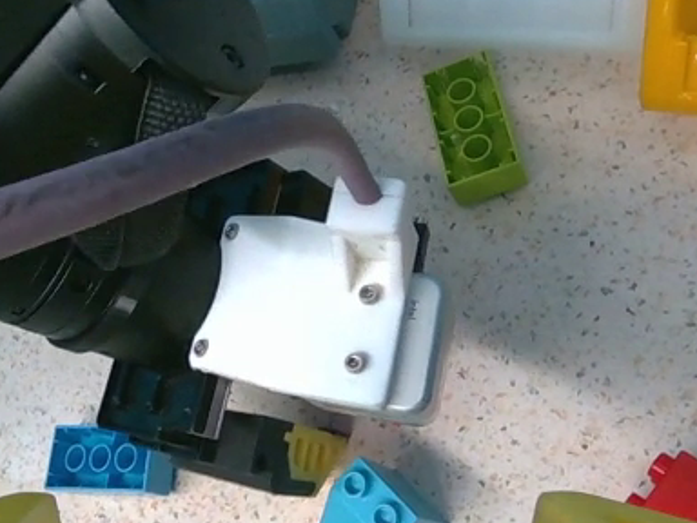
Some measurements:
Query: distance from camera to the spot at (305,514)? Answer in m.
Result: 0.301 m.
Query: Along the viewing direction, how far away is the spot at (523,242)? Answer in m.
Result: 0.309 m.
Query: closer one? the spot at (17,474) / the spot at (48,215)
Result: The spot at (48,215).
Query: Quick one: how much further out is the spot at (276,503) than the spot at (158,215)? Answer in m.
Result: 0.121 m.
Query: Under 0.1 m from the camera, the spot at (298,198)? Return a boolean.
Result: False
